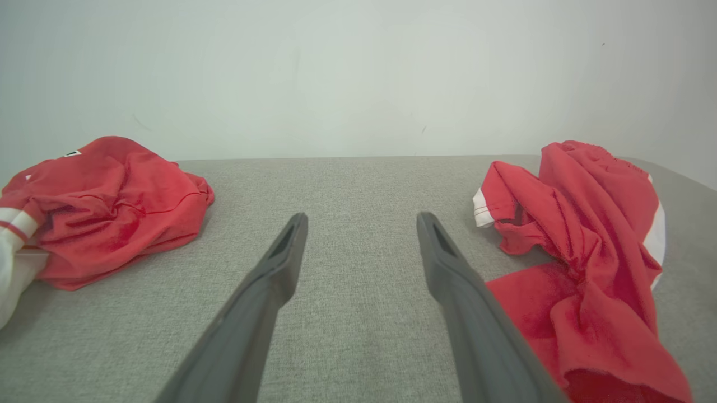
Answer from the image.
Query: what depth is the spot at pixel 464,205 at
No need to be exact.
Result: 0.32 m
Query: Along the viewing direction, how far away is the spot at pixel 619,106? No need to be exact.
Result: 0.65 m
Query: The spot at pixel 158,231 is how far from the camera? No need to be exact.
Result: 0.23 m
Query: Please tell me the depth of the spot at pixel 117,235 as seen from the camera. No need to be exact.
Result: 0.22 m
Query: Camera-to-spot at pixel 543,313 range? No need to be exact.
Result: 0.20 m
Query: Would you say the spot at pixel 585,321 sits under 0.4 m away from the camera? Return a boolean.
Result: true
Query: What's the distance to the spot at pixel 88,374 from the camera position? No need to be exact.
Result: 0.16 m
